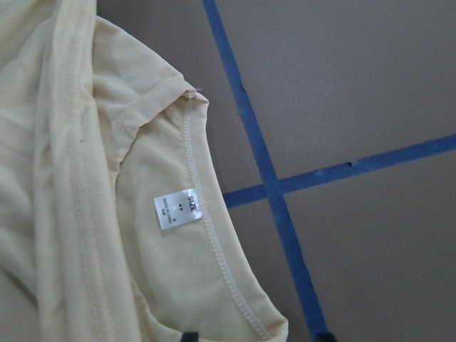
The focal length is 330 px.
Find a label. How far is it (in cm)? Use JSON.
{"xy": [178, 208], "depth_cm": 20.0}
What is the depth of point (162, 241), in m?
0.194
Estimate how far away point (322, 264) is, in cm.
18.6
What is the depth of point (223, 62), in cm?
25.6
